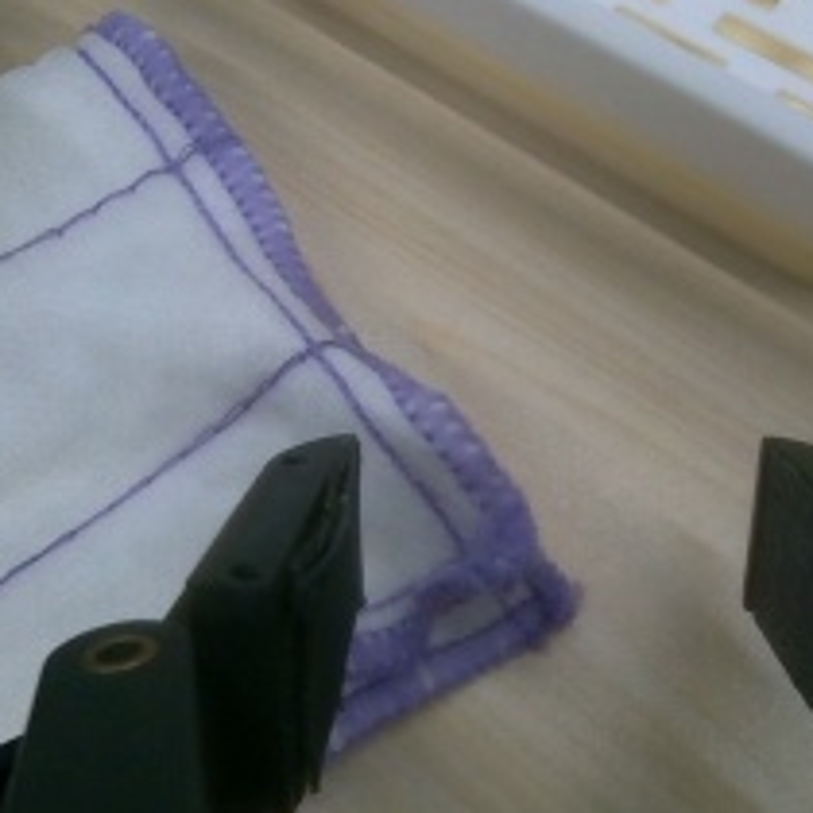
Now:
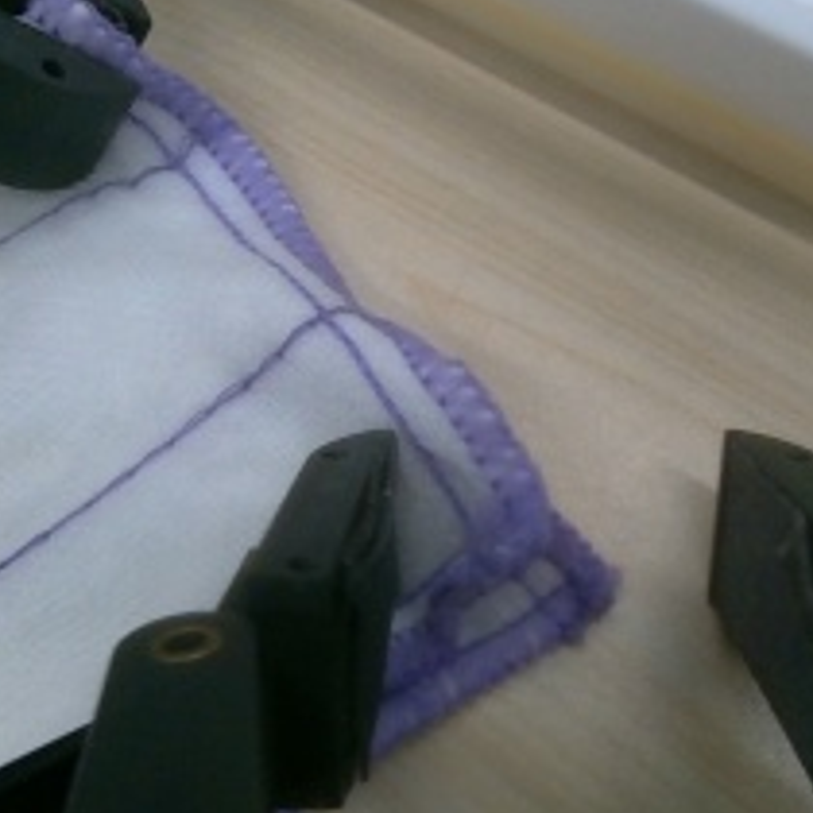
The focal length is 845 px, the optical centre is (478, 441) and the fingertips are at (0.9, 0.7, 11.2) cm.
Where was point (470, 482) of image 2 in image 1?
[460, 506]
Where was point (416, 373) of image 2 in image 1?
[402, 408]
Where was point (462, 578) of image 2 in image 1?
[455, 584]
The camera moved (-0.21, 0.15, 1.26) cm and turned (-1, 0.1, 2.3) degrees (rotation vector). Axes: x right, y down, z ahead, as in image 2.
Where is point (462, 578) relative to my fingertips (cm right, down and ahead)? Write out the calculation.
In image 1: (455, 584)
Lens distortion: small, but there's too little parallax to triangulate reliably
Depth by eye ≈ 10.9 cm
Right of the camera = (x − centre x) × depth ÷ focal length = (462 − 478) × 10.9 ÷ 845 = -0.2 cm
Down from the camera = (y − centre y) × depth ÷ focal length = (578 − 441) × 10.9 ÷ 845 = 1.8 cm
From the fingertips = (right, down, depth) − fingertips = (-0.2, 1.8, 10.9) − (0.9, 0.7, 11.2) = (-1.1, 1.1, -0.3) cm
Between the fingers? yes
